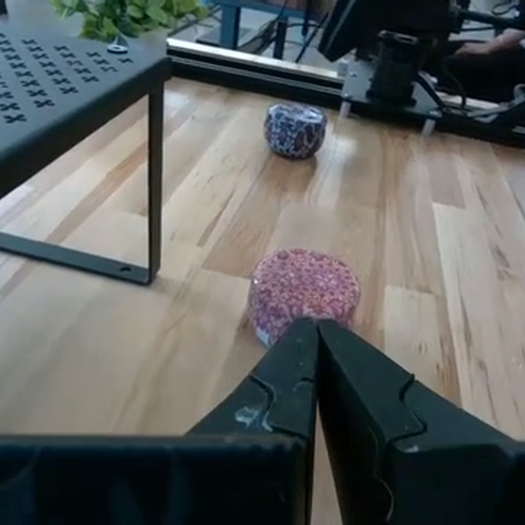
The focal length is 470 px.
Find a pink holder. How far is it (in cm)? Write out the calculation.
Pixel: (304, 283)
Endpoints: (250, 304), (355, 278)
Size in pixels = sqrt((355 - 250)^2 + (304 - 278)^2) = 108 px
True size: about 6.3 cm
Distance from the camera = focal length * true size / size in pixels = 470 * 6.3 / 108 = 27.4 cm
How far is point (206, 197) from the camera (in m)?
0.400
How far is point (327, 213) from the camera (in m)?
0.410
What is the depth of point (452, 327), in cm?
31.8
